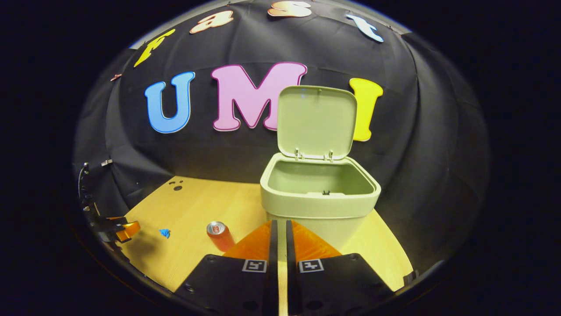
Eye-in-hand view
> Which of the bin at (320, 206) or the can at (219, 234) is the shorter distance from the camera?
The bin
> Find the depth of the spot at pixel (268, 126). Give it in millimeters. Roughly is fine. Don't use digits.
Five hundred twenty millimetres
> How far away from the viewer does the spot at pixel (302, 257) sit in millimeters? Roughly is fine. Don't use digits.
Seventy-six millimetres
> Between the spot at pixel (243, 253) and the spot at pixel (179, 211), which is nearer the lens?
The spot at pixel (243, 253)
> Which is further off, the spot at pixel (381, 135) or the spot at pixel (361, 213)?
The spot at pixel (381, 135)
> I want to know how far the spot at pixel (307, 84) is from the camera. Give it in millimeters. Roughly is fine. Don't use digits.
Four hundred thirty-one millimetres
